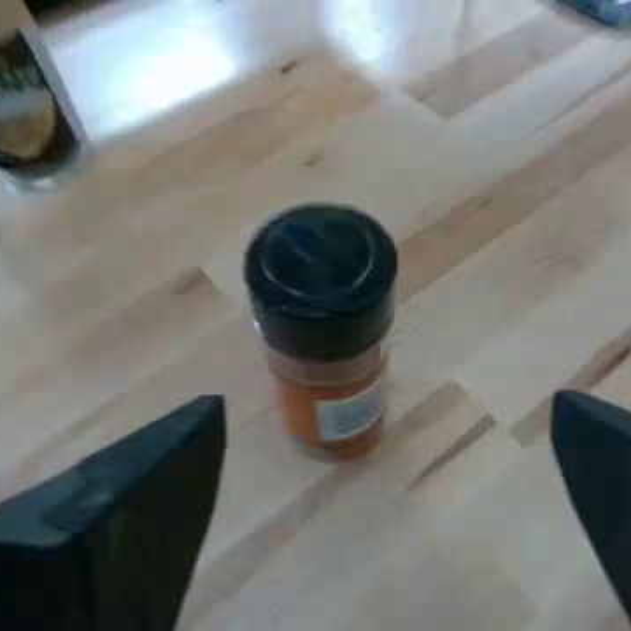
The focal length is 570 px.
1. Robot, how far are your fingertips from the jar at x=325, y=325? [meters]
0.058 m
